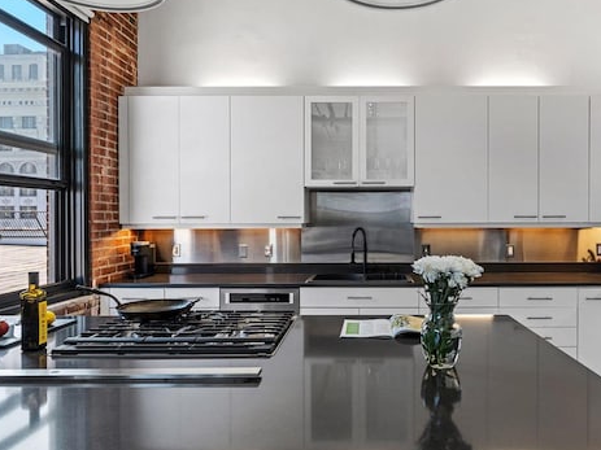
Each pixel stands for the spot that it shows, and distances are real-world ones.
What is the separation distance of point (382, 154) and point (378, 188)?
276 millimetres

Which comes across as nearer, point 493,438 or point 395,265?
point 493,438

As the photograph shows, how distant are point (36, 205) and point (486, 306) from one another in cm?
305

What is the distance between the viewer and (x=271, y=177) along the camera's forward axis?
3662 millimetres

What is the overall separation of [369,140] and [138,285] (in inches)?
77.2

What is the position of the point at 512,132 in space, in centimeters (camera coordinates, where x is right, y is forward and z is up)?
(159, 351, 69)

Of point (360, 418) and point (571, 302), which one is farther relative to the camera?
point (571, 302)

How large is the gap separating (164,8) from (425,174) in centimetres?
256

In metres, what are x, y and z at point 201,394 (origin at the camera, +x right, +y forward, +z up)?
(-0.23, 1.15, -0.39)

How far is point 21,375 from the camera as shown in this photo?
1.28 meters

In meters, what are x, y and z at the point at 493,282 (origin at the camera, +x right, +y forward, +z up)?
(1.37, 3.34, -0.40)

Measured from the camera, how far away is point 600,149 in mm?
3460

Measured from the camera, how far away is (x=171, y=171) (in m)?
3.72

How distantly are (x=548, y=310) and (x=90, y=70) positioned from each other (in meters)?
3.61

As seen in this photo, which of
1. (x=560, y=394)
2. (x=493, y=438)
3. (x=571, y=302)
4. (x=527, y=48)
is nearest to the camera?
(x=493, y=438)

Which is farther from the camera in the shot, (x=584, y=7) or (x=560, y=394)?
(x=584, y=7)

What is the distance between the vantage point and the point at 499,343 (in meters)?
1.57

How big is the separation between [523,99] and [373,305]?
1.90 meters

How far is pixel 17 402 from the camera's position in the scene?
3.72ft

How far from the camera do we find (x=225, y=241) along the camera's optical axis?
4.07 meters

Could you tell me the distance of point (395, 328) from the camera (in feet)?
5.58

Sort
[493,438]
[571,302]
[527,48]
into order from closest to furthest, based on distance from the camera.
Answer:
1. [493,438]
2. [571,302]
3. [527,48]

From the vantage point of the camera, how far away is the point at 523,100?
3.50 meters
